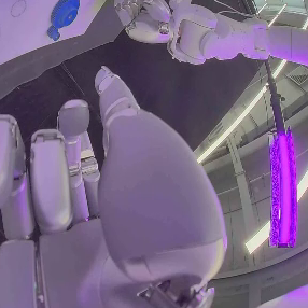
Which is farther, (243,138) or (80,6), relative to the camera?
(243,138)

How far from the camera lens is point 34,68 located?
0.23m

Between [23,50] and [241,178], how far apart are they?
287.4 centimetres

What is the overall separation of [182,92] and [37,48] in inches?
41.24

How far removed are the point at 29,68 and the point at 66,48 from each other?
127 millimetres

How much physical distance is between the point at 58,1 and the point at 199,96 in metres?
1.19

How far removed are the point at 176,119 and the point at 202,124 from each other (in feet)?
0.97

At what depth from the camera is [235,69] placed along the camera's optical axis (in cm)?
121.4

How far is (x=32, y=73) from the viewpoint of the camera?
0.780 feet

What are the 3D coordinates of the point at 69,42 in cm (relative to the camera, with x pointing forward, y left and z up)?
(29.2, 21.6, 24.1)

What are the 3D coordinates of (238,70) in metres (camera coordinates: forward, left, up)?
(1.232, -0.859, 0.601)

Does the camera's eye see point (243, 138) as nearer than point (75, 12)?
No

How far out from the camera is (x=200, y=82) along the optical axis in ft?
3.72

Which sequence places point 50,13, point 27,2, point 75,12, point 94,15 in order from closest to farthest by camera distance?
point 27,2 < point 50,13 < point 75,12 < point 94,15

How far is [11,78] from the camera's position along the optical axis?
17.3 centimetres

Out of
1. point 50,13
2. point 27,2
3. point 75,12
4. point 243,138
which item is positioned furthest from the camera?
point 243,138

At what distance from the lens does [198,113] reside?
4.081ft

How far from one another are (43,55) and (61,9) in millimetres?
131

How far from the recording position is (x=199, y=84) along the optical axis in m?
1.14

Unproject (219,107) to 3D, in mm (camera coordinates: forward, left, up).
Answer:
(1306, -629, 330)

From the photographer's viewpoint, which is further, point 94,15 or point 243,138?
point 243,138

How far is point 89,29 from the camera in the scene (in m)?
0.34

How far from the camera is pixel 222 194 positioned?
2782mm
